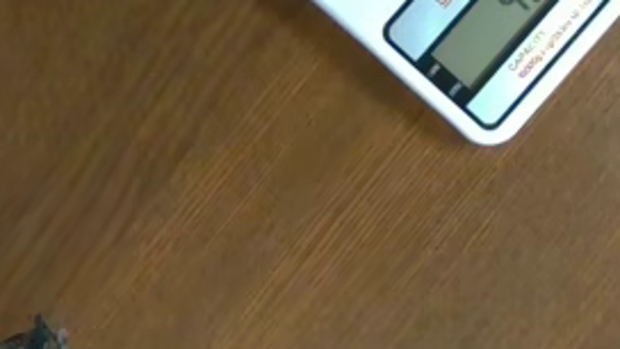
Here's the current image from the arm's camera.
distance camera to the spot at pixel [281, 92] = 293 millimetres
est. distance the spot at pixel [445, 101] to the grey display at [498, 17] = 36 millimetres
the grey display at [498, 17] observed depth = 261 millimetres
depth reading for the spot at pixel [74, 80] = 306 millimetres
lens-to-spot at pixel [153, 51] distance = 300 millimetres
